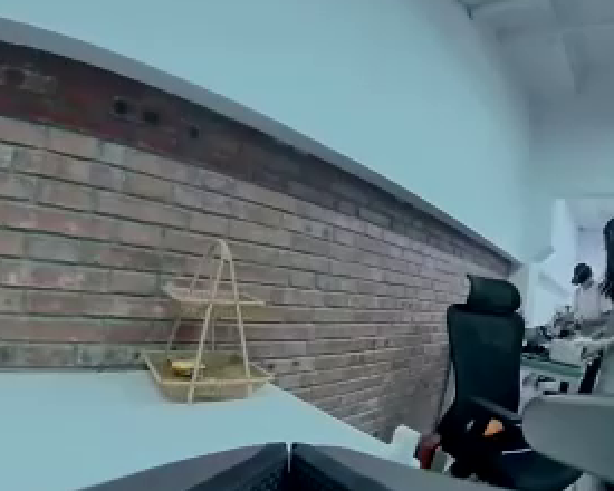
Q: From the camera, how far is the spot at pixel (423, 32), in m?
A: 1.380 m
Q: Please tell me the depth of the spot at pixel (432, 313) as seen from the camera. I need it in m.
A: 1.764 m
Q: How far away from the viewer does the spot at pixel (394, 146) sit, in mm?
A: 1218 mm
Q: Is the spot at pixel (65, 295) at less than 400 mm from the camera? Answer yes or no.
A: no
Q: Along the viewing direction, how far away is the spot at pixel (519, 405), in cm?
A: 136.6 cm
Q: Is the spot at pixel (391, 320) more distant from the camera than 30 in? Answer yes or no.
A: yes
